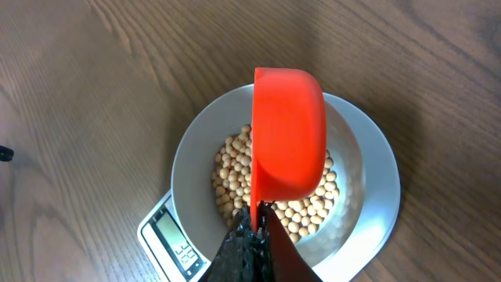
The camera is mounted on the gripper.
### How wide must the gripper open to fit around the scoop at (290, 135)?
1.1 in

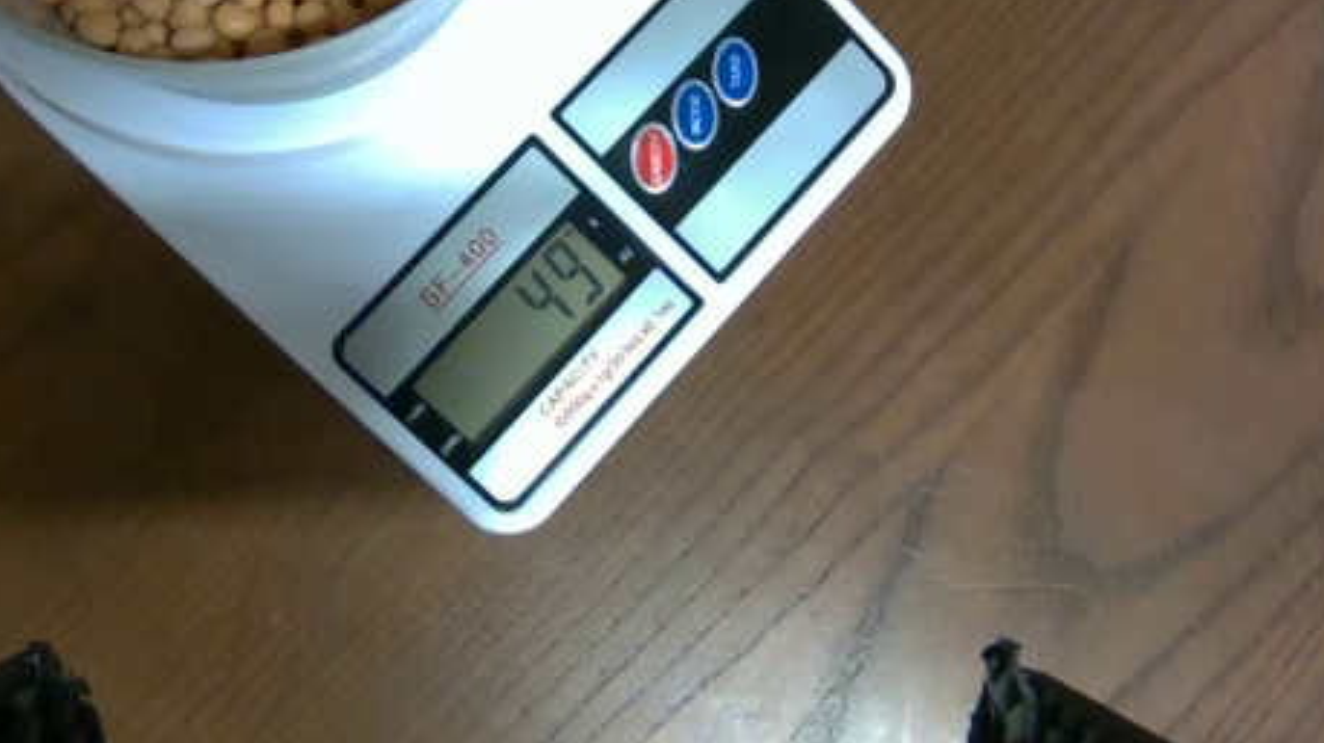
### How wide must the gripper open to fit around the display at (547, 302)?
0.7 in

